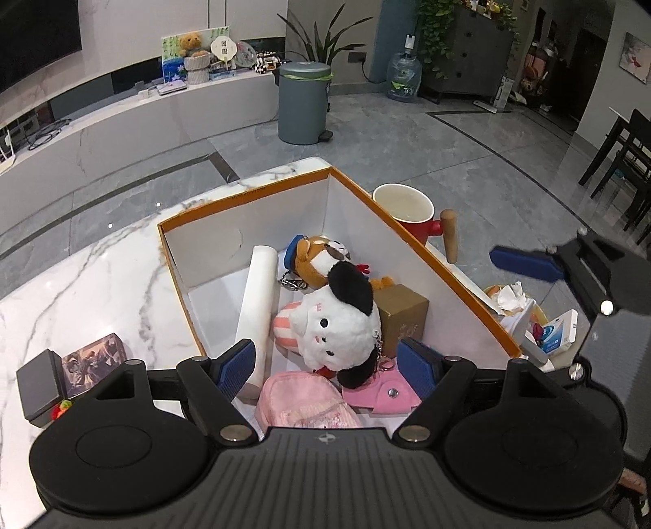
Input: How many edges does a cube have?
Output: A cube has 12 edges.
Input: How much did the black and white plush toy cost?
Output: The photo doesn't show what the plush toy cost, so I can't tell.
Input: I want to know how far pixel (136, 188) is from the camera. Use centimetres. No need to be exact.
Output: 101 centimeters
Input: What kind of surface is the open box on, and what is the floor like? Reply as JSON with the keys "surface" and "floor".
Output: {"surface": "white marble-look tabletop with grey veins", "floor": "shiny grey tiles with dark strips"}
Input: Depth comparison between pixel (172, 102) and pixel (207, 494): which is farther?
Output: pixel (172, 102)
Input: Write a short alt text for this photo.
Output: A black gripper reaches toward an open box of plush toys and small items on a white marble-look table.
